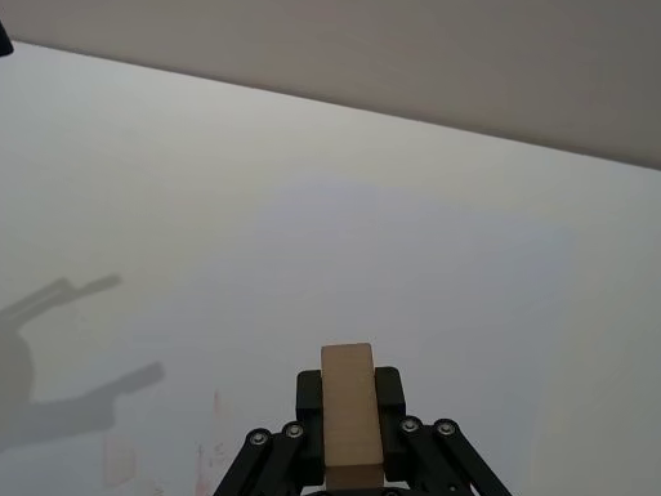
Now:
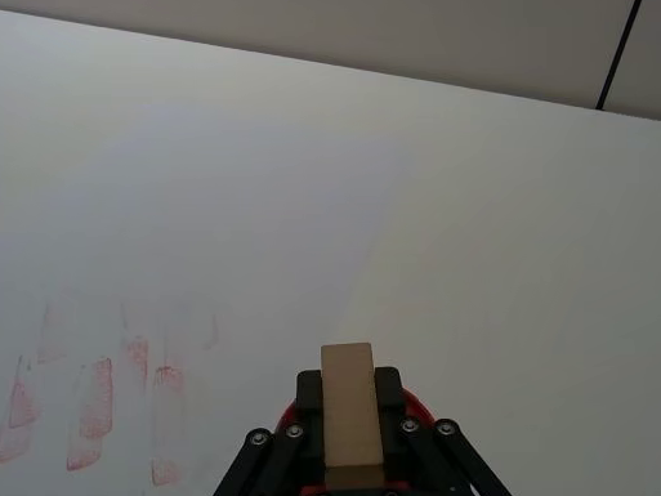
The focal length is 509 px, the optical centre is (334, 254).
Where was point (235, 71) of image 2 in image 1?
[374, 136]
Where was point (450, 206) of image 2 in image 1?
[635, 301]
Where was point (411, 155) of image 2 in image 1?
[579, 238]
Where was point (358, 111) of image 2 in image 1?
[511, 185]
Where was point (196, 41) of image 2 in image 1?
[328, 103]
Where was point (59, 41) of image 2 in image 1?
[197, 99]
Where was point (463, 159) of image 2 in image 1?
[638, 246]
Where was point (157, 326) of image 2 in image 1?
hidden
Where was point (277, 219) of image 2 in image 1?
[446, 304]
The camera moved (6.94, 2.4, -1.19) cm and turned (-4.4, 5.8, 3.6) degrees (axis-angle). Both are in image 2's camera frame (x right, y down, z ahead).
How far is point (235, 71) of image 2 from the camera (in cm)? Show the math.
Same point in image 1: (374, 136)
Lens distortion: small
With the camera's turn undone = (374, 136) rotated by (4.4, -5.8, -3.6) degrees = (314, 94)
Parallax in x = 314 - 235 = 79 px
Pixels from centre = 314 - 334 = -20 px
Depth = (focal length * move right - pixels from centre * move ahead) / parallax = (509 * 6.94 - (-20) * (-1.19)) / 79 = (3532.46 - 23.8) / 79 = 3508.66 / 79 = 44.4 cm
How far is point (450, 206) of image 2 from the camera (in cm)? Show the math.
Same point in image 1: (635, 301)
Lens distortion: small
With the camera's turn undone = (635, 301) rotated by (4.4, -5.8, -3.6) degrees = (569, 244)
Parallax in x = 569 - 450 = 119 px
Pixels from centre = 569 - 334 = 235 px
Depth = (focal length * move right - pixels from centre * move ahead) / parallax = (509 * 6.94 - 235 * (-1.19)) / 119 = (3532.46 - (-279.65)) / 119 = 3812.11 / 119 = 32.0 cm
